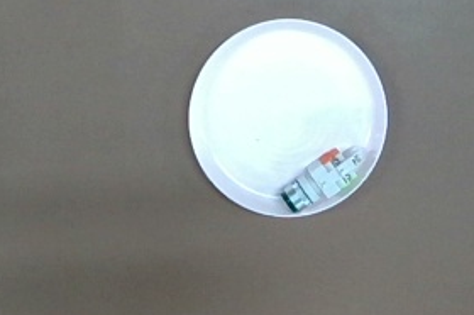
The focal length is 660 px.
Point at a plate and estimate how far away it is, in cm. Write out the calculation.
Position in the image: (288, 92)
Endpoints: (188, 117), (386, 117)
Apparent size = 386 - 188 = 198 px
Real size ~ 18.5 cm
Distance = focal length * real size / apparent size = 660 * 18.5 / 198 = 61.7 cm
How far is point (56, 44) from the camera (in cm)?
62.3
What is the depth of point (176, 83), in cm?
62.5
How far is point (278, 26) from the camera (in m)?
0.605
